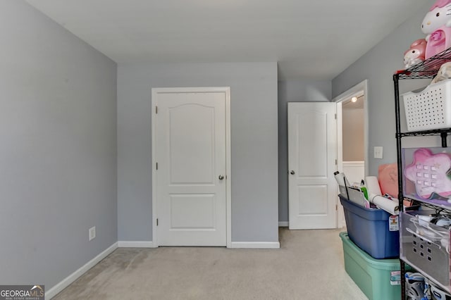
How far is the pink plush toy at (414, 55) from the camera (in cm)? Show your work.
Opposite edges: (424, 38), (405, 68)
Physical size: about 23.9 cm
Size in pixels = sqrt((424 - 405)^2 + (68 - 38)^2) = 36 px
Focal length: about 220 px
Depth = focal length * physical size / size in pixels = 220 * 23.9 / 36 = 146.1 cm
